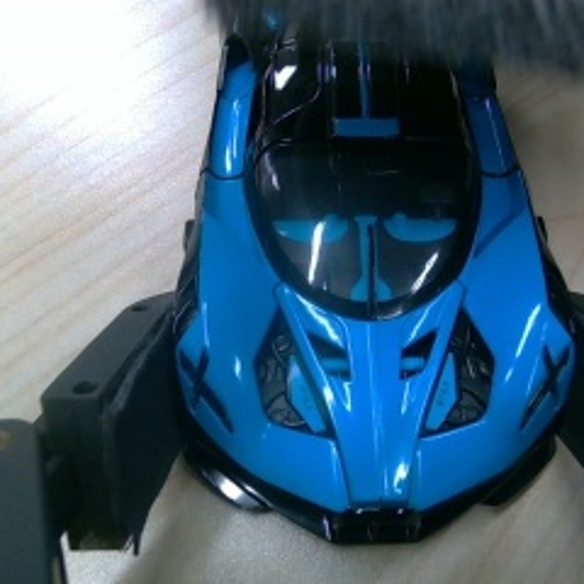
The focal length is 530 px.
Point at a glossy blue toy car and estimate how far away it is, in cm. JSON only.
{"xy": [371, 307], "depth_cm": 7.9}
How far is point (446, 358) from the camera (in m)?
0.077
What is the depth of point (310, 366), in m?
0.077
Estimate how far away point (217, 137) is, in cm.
9.5
